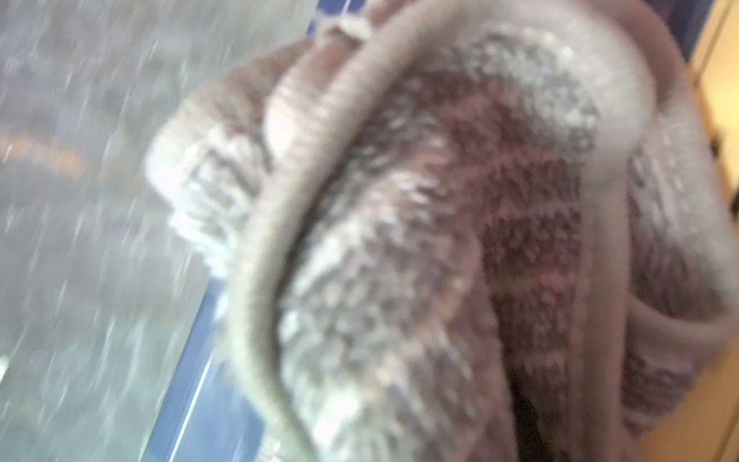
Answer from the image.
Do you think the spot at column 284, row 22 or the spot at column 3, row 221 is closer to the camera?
The spot at column 284, row 22
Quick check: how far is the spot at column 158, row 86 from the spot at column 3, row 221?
Around 89 millimeters
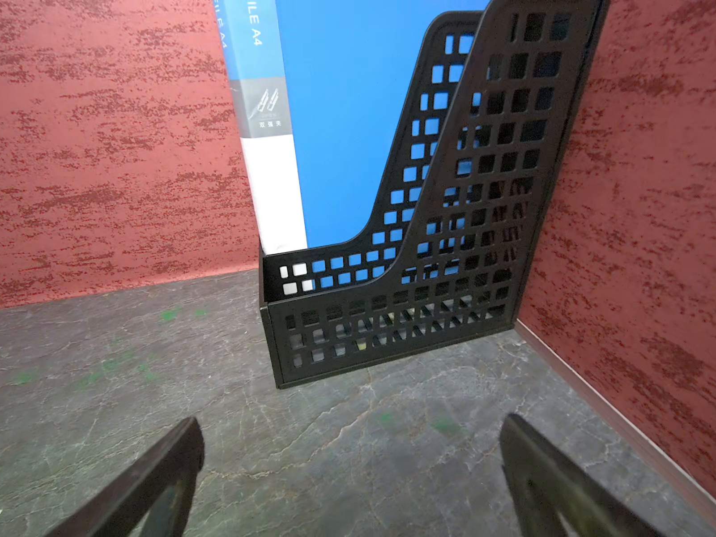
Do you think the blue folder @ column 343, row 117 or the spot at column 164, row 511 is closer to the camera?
The spot at column 164, row 511
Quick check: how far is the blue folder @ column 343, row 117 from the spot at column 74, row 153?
Around 360 millimeters
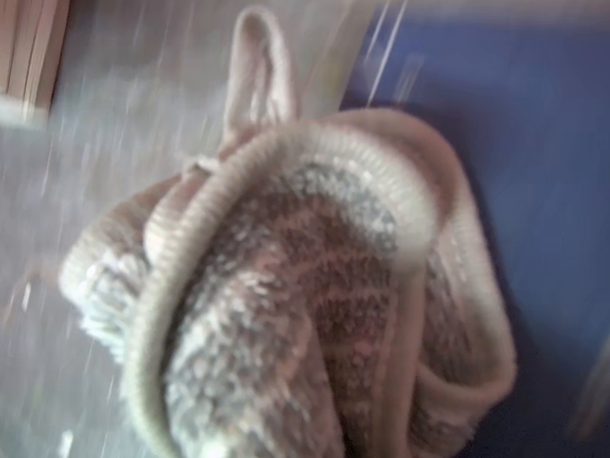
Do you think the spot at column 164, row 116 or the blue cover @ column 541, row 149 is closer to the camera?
The blue cover @ column 541, row 149
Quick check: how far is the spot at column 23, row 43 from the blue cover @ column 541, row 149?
Around 235 millimeters
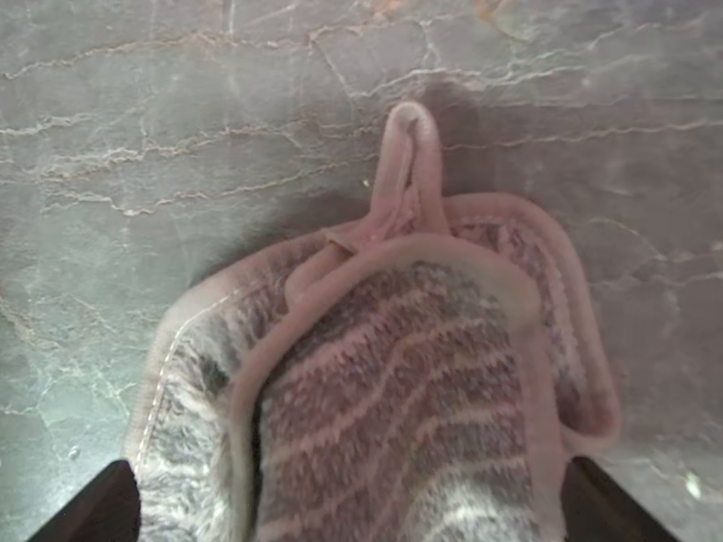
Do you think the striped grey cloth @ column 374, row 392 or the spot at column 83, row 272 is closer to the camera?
The striped grey cloth @ column 374, row 392
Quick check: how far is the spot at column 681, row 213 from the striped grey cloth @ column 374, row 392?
Around 103 millimeters
